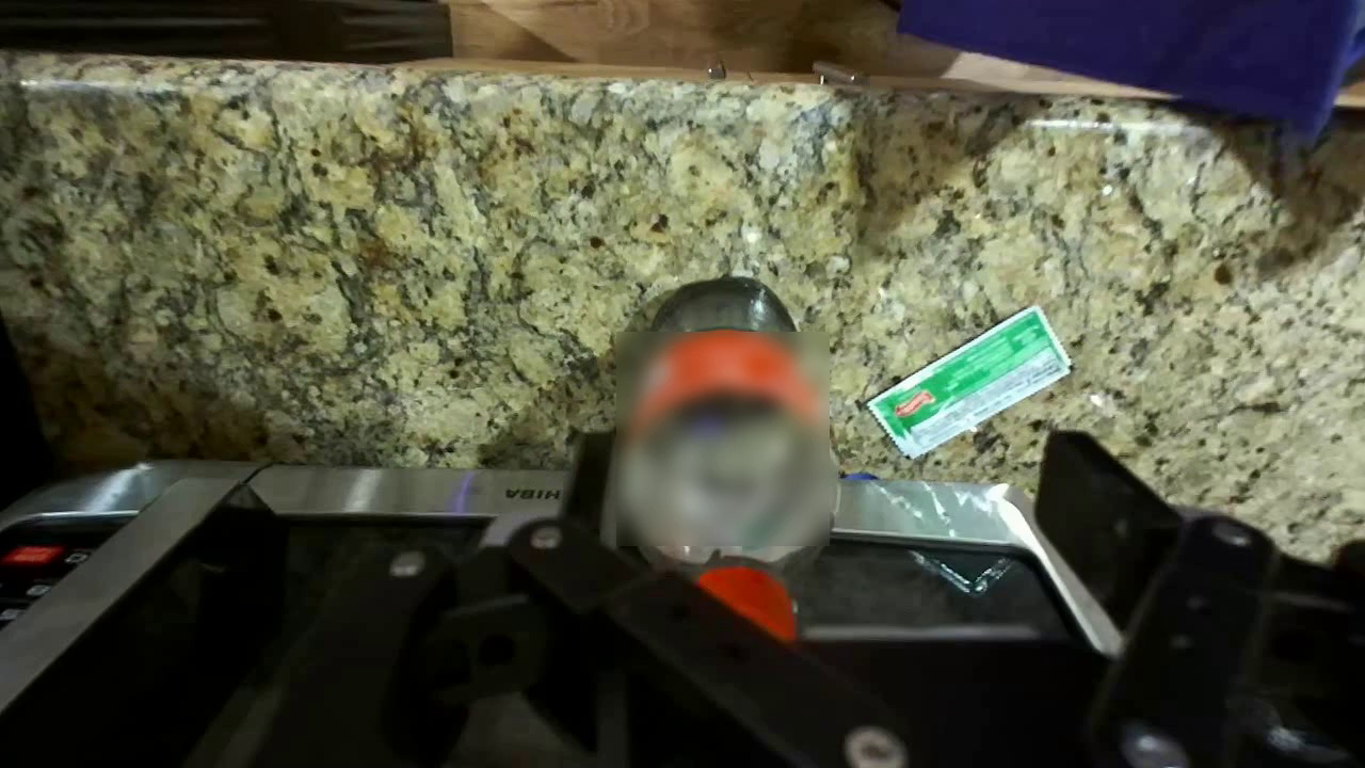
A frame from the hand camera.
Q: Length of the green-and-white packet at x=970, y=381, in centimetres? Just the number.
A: 9.6
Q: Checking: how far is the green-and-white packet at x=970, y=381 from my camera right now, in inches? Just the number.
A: 15.7
